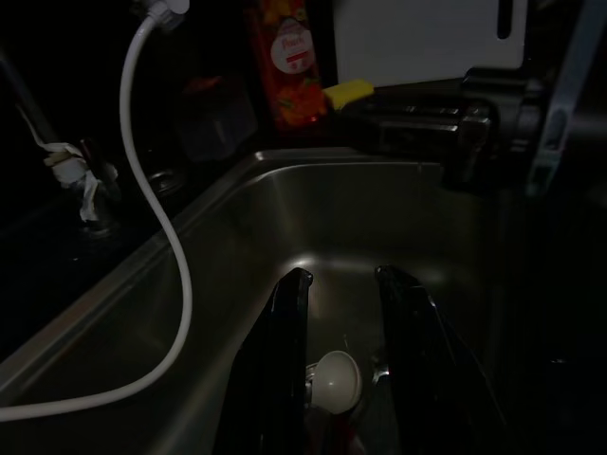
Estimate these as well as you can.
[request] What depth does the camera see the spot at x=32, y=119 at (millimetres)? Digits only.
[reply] 395
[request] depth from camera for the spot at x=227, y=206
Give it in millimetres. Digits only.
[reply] 564
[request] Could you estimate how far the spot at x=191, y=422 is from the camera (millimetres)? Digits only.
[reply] 465
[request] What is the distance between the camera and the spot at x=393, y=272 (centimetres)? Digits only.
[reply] 9.6
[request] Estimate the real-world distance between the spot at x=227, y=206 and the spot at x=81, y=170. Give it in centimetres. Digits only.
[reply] 19.7
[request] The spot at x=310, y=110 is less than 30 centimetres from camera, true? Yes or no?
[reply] no
